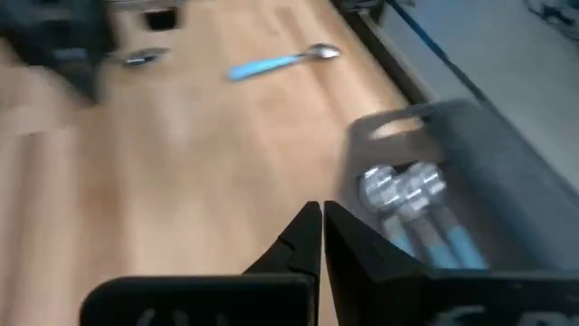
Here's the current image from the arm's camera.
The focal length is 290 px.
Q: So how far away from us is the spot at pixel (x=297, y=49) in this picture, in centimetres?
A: 40.0 centimetres
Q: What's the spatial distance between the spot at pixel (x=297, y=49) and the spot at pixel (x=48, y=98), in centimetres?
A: 29.4 centimetres
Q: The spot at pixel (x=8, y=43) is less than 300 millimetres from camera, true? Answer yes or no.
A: Yes
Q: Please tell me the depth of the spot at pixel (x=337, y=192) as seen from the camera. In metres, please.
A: 0.284 metres
